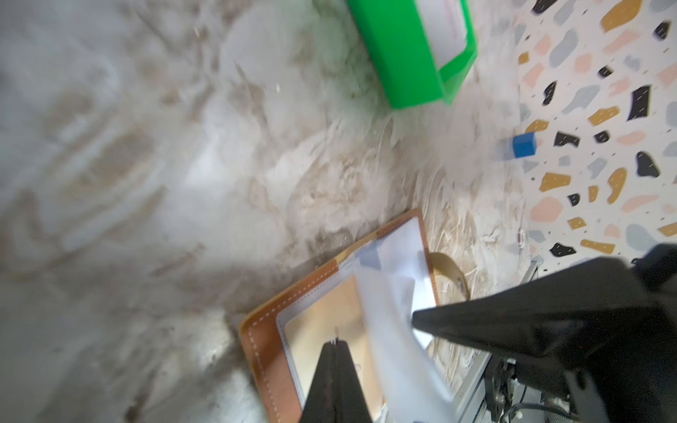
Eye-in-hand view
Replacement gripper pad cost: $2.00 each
At what distance from the camera does the green tray at pixel 410,62 appear (centimeters)?

14.8 cm.

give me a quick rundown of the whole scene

A wrist camera looks down at a mottled grey-brown surface, with black gripper fingers coming in from the lower right. Near the fingers is a brown item with stitched edges and white and tan pieces in it, and a green box-like object sits near the top. A terrazzo-patterned surface with a small blue object by its edge runs along the right.

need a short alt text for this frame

A dark gripper reaches over a brown stitched-edge item on a marbled surface, with a green box-like object nearby.

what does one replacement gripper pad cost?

$2.00

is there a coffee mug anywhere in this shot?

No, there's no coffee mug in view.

For the log: distance between pixel 162,16 and the green tray at pixel 410,62 (centimeters)?

12.8 cm.

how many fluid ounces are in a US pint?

A US pint is 16 US fluid ounces.

